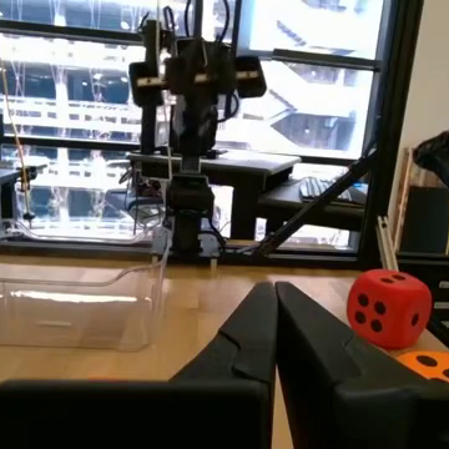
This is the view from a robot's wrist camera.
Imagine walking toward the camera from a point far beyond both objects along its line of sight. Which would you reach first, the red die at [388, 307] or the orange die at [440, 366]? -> the red die
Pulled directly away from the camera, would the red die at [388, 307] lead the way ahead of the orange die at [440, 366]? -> yes
